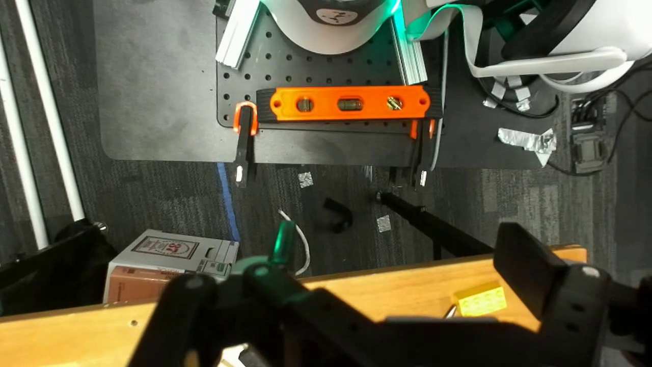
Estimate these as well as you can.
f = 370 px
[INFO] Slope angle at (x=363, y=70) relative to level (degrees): 0 deg
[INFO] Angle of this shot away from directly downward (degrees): 8 deg
